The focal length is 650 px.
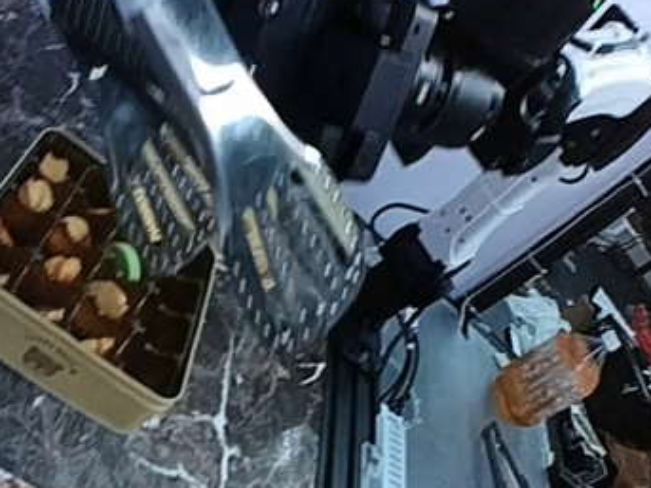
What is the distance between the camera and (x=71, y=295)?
0.41 metres

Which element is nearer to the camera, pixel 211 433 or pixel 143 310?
pixel 143 310

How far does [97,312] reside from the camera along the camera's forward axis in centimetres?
42.1

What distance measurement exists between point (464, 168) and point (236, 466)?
0.59 metres

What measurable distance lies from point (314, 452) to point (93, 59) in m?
0.48

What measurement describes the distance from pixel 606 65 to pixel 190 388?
397 mm

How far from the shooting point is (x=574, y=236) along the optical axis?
953 mm

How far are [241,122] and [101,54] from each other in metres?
0.05

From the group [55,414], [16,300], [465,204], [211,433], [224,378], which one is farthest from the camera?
[465,204]

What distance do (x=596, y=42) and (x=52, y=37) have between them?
557mm

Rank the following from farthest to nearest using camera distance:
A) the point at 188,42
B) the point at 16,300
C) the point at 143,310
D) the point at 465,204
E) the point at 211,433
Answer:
1. the point at 465,204
2. the point at 211,433
3. the point at 143,310
4. the point at 16,300
5. the point at 188,42

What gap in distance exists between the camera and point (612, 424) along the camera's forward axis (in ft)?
11.45

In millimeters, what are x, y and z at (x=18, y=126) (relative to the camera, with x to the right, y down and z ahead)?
(-274, -108, 534)

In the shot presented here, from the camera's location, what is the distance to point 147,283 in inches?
18.20

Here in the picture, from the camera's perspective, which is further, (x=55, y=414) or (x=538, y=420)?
(x=538, y=420)

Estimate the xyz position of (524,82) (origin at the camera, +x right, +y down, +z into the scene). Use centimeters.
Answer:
(9.7, -7.6, 29.9)

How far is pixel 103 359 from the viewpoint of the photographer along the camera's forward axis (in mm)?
388

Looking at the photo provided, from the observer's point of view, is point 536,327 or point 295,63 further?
point 536,327

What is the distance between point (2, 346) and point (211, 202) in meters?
0.29

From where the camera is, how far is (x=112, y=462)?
1.356 ft

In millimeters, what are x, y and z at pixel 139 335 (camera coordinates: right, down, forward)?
(-131, 65, 446)

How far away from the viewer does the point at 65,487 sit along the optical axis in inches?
14.67

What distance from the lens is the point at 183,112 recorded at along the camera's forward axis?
0.497 feet
